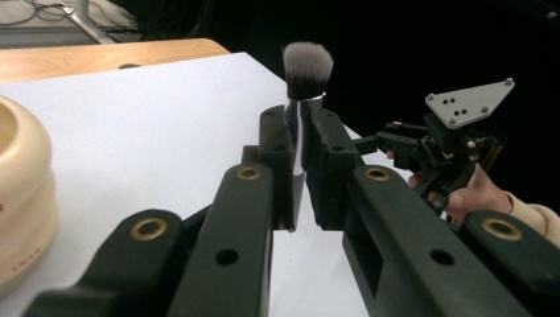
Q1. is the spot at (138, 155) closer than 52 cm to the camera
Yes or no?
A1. yes

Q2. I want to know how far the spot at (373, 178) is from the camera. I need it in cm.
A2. Roughly 7.6 cm.

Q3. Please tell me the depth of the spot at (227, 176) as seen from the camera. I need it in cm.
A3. Its depth is about 7.8 cm.

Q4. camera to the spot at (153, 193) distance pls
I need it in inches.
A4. It's 11.0 in away.

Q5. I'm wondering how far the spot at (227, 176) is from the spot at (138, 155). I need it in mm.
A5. Roughly 267 mm in a straight line.

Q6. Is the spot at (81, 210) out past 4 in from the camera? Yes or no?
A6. yes

